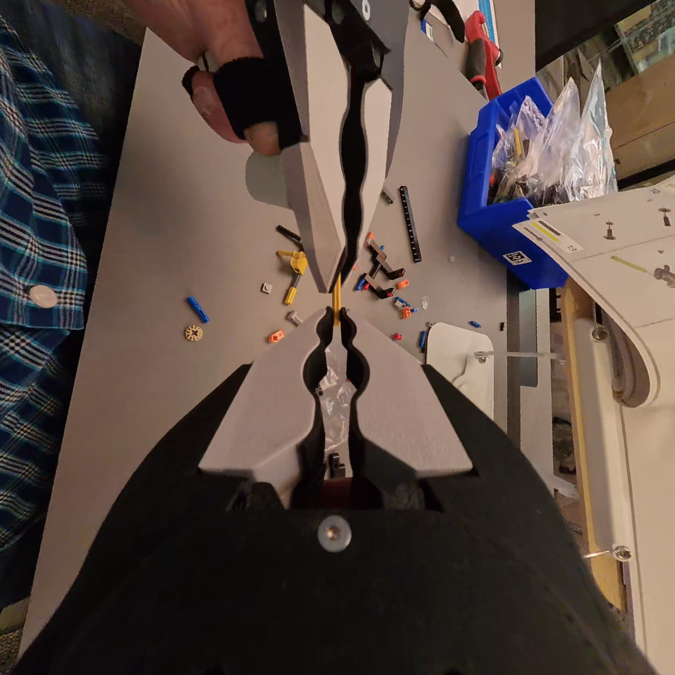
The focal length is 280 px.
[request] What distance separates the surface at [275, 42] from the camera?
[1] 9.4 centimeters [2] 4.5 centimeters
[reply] [1] 9.4 centimeters
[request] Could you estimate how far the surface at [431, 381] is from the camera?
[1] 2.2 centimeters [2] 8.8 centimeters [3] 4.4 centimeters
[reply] [2] 8.8 centimeters
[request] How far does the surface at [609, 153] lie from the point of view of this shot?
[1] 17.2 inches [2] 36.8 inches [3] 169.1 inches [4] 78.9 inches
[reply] [1] 17.2 inches
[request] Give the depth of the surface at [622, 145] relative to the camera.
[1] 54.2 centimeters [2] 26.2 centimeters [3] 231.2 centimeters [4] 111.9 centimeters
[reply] [3] 231.2 centimeters
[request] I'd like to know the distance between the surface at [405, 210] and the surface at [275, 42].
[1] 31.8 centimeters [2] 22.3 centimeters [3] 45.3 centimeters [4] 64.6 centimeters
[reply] [1] 31.8 centimeters
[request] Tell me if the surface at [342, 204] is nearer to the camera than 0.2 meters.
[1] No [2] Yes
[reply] [2] Yes
